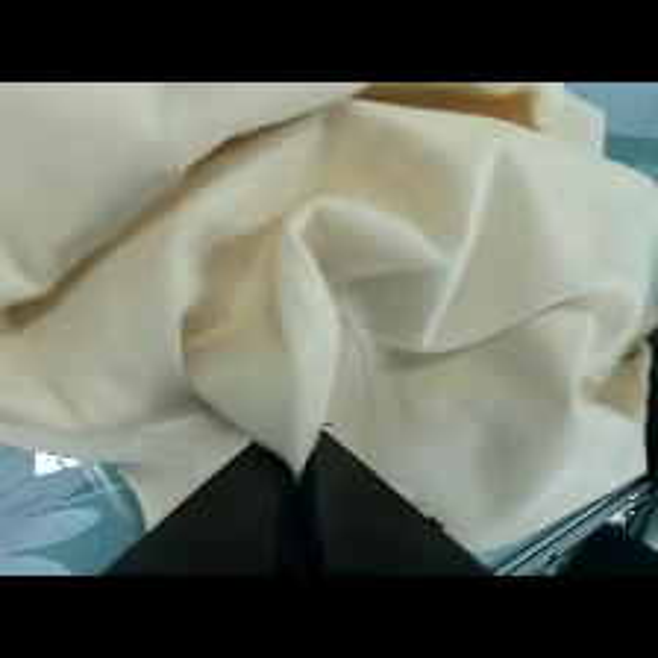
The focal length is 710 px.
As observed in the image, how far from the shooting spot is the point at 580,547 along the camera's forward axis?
613mm

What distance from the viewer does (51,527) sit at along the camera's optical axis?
0.773 ft

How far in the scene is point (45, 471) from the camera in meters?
0.226

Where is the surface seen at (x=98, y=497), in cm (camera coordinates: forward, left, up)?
(24.5, 7.2, -5.5)

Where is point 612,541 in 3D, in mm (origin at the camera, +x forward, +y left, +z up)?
(615, -266, -176)

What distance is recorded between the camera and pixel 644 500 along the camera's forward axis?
0.692 m

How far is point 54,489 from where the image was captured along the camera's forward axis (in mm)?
231

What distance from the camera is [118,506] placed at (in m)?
0.252

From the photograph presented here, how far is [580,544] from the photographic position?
61.1cm

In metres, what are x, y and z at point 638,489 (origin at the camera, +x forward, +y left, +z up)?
(0.674, -0.317, -0.142)

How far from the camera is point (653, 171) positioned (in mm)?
446

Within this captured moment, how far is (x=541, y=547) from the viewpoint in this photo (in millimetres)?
568

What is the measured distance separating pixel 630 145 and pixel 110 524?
1.165ft
